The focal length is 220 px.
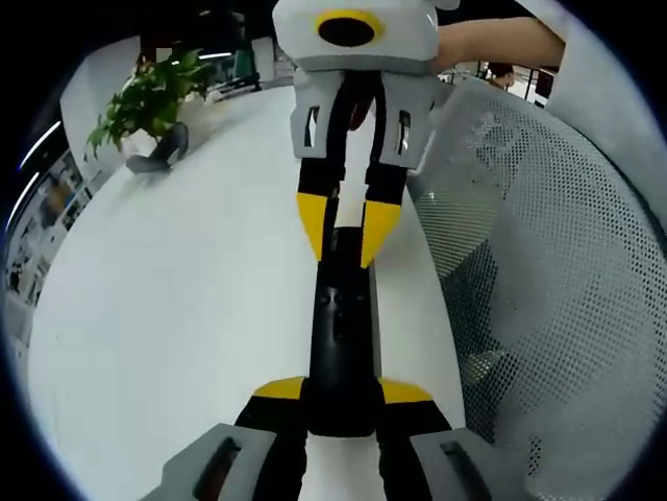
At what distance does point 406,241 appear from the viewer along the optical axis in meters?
0.190

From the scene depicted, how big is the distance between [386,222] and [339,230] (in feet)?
0.186

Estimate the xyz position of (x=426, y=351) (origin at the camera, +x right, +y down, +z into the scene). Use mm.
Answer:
(55, 55, 133)

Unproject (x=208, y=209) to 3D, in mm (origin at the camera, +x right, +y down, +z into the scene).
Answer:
(-167, -74, 227)

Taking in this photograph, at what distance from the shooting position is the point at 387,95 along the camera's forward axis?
93 mm

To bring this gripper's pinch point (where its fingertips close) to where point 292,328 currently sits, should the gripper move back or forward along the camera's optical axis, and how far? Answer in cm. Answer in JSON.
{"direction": "forward", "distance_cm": 2.0}

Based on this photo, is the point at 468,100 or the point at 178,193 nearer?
the point at 468,100

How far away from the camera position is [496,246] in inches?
6.74

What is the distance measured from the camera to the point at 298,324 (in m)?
0.146

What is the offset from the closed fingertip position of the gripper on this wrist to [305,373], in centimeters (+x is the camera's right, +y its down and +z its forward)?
(-2.2, 1.5, 0.2)

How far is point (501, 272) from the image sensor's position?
16.6 cm

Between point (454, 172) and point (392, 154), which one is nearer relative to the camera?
point (392, 154)

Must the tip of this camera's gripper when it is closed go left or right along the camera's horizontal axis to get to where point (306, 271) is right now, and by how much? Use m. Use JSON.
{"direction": "left", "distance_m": 0.027}

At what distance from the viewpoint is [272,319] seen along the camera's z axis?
0.148m

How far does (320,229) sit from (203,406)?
14.8 cm

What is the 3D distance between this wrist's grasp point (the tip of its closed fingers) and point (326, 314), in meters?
0.026

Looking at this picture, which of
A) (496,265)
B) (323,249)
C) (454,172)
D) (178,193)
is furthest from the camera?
(178,193)

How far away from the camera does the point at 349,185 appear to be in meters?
0.242

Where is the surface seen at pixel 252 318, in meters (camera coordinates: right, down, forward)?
(-0.067, 0.036, 0.148)

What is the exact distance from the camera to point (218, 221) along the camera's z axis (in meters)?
0.212

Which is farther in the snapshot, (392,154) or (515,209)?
(515,209)

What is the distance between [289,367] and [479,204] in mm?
221

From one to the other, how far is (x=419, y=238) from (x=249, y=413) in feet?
0.605

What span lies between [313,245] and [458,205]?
16.5cm

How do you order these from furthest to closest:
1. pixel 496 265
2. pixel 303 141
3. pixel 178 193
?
pixel 178 193 > pixel 496 265 > pixel 303 141

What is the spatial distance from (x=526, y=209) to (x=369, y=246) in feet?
0.477

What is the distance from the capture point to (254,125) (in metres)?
0.425
